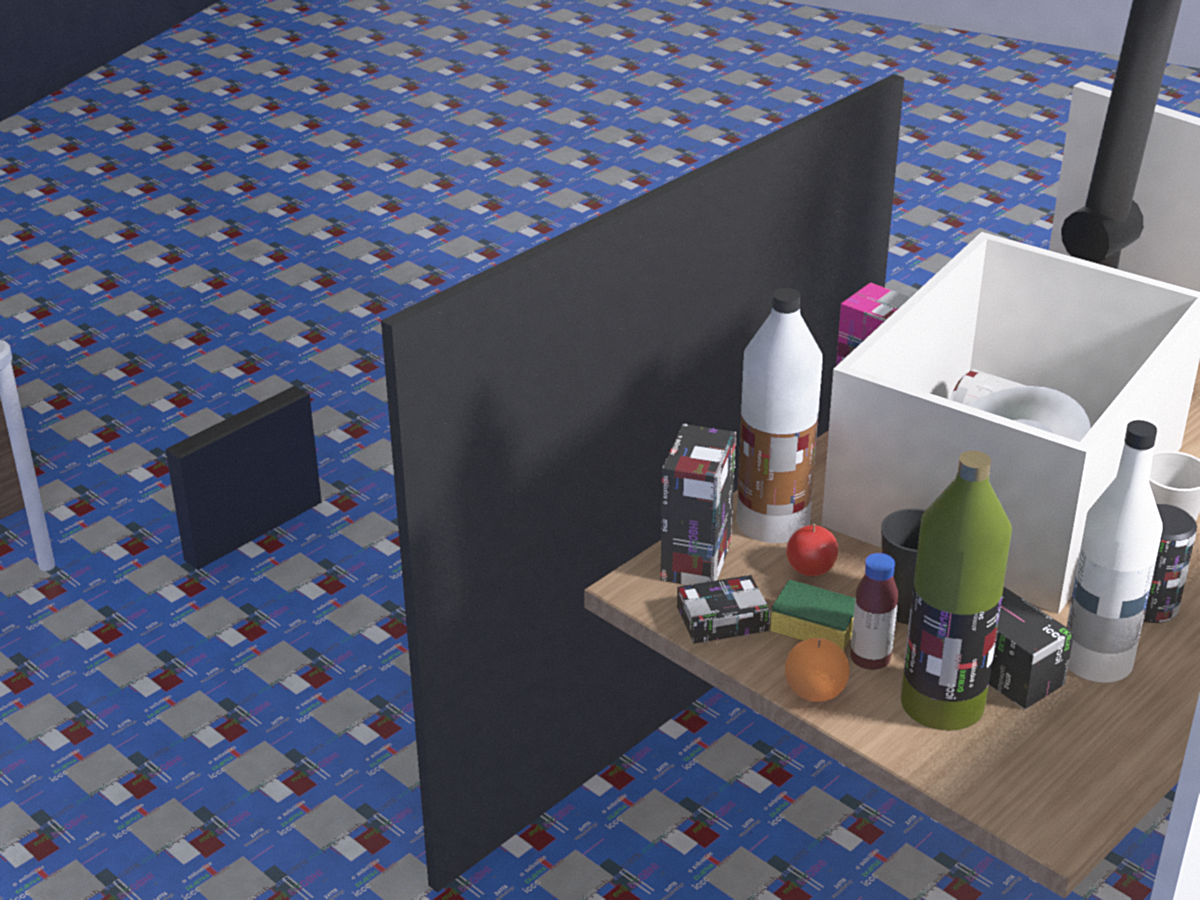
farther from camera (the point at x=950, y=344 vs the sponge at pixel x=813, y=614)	the point at x=950, y=344
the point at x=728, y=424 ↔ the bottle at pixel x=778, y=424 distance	68 cm
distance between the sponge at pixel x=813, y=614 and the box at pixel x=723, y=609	10 cm
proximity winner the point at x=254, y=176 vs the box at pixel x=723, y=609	the box at pixel x=723, y=609
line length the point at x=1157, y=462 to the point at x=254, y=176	302 cm
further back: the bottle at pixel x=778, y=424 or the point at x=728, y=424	the point at x=728, y=424
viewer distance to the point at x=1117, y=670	194 cm
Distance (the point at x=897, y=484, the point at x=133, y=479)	191 cm
